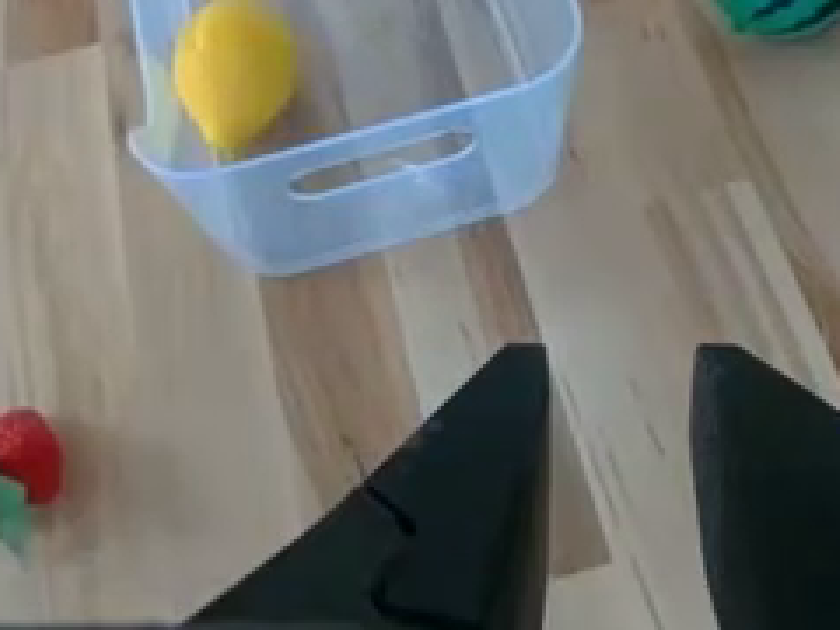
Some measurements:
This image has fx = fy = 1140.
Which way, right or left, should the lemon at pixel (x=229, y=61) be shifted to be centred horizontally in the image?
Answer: right
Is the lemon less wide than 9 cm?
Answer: Yes
